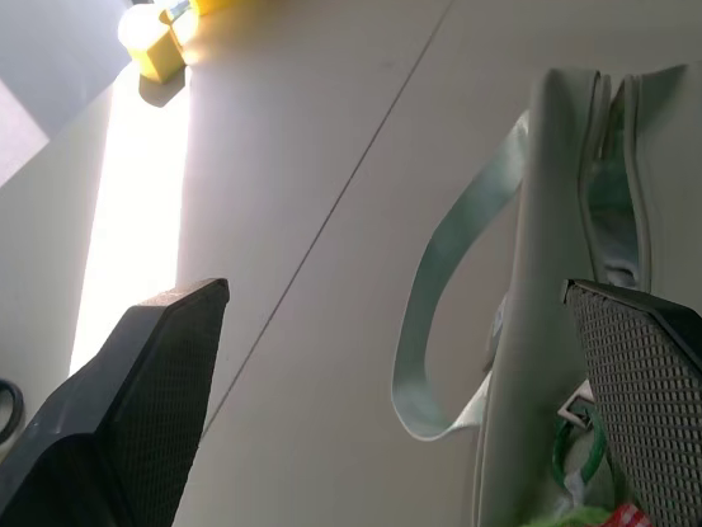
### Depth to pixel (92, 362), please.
0.068m

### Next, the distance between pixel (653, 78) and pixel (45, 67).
0.913m

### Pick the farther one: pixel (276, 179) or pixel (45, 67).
Pixel (45, 67)

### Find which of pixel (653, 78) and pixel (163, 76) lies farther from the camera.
Pixel (163, 76)

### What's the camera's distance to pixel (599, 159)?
0.234m

